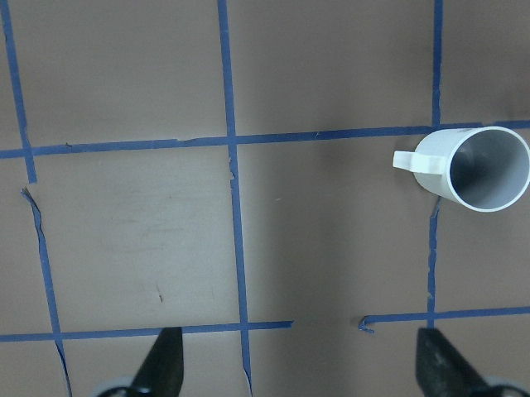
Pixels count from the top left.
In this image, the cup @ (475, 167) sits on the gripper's right.
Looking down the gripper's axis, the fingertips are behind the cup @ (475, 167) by 30 centimeters.
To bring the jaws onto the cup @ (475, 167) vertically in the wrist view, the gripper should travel 6 centimeters up.
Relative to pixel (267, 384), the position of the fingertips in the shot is higher.
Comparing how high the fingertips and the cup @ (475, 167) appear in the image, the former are lower.
